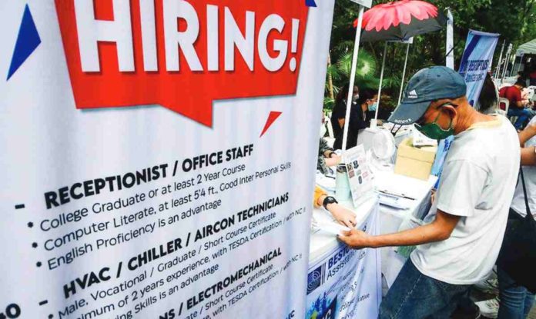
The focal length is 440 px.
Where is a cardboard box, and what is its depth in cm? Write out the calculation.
Pixel: (414, 160)
Edges: (396, 156), (433, 164)
Size in pixels = √((433 - 396)² + (164 - 156)²) = 38 px
Actual size ≈ 22.8 cm
Distance from the camera = focal length · actual size / size in pixels = 440 · 22.8 / 38 = 264.0 cm
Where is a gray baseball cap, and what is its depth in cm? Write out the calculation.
Pixel: (427, 92)
Edges: (387, 120), (457, 72)
Size in pixels = √((457 - 387)² + (120 - 72)²) = 85 px
Actual size ≈ 30.2 cm
Distance from the camera = focal length · actual size / size in pixels = 440 · 30.2 / 85 = 156.3 cm
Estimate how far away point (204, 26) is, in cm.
107.3
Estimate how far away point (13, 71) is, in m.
0.855
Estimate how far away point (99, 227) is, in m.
1.011
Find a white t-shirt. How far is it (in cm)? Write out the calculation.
Pixel: (473, 202)
Edges: (450, 282), (499, 116)
Size in pixels = √((499 - 450)² + (282 - 116)²) = 173 px
Actual size ≈ 61.8 cm
Distance from the camera = focal length · actual size / size in pixels = 440 · 61.8 / 173 = 157.2 cm
